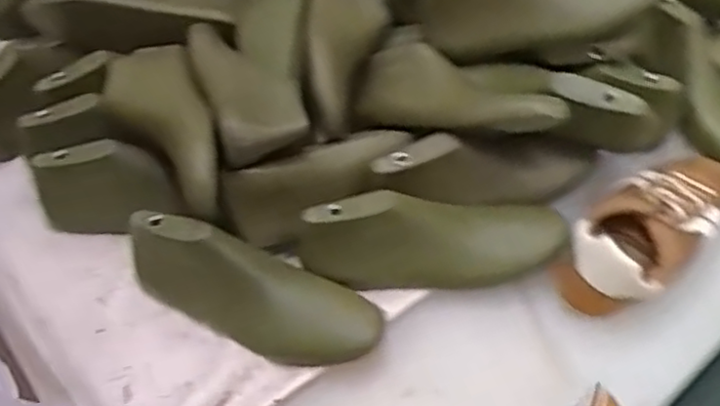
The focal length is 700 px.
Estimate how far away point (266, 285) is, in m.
0.636
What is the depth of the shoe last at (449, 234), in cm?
70.7
